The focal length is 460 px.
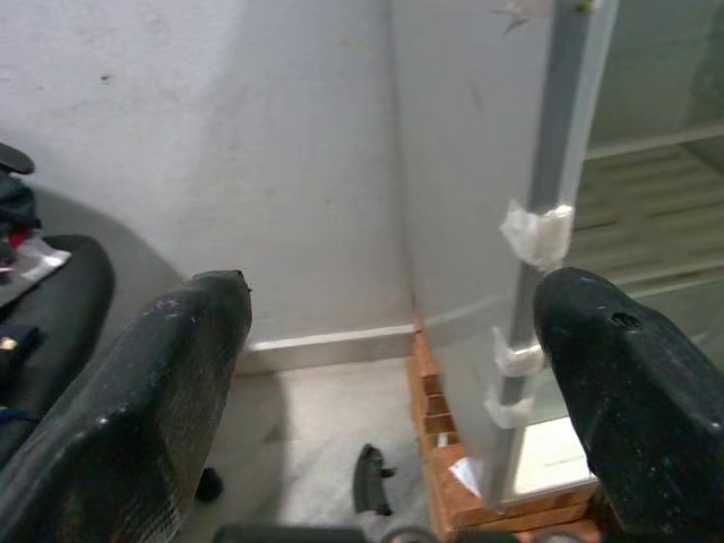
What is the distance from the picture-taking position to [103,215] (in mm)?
801

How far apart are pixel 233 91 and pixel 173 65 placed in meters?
0.09

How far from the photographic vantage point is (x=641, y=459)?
0.218ft

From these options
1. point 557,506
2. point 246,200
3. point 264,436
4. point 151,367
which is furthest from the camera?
point 264,436

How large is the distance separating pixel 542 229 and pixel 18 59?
29.03 inches

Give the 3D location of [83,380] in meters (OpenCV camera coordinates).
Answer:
(-0.038, 0.014, 0.061)

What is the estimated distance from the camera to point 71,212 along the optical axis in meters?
0.79

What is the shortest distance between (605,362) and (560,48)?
203mm

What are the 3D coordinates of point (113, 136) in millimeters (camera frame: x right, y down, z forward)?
(-392, -212, 712)

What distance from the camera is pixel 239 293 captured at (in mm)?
97

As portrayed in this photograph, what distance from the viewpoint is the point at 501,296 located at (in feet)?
1.14

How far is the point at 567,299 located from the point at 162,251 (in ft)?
2.85

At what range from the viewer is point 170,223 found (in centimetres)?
81.5

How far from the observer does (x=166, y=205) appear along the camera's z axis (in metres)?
0.79

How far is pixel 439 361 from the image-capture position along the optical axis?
72.3cm

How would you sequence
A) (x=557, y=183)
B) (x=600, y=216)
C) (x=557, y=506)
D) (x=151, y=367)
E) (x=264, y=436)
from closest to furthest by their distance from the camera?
1. (x=151, y=367)
2. (x=557, y=183)
3. (x=600, y=216)
4. (x=557, y=506)
5. (x=264, y=436)

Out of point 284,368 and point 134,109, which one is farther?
point 284,368

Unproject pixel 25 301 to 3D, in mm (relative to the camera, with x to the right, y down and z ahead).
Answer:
(-444, 38, 598)

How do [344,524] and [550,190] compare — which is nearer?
[550,190]

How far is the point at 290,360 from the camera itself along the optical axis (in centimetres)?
103.0

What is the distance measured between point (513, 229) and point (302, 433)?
763 millimetres

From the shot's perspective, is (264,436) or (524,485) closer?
(524,485)

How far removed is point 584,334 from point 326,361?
38.76 inches
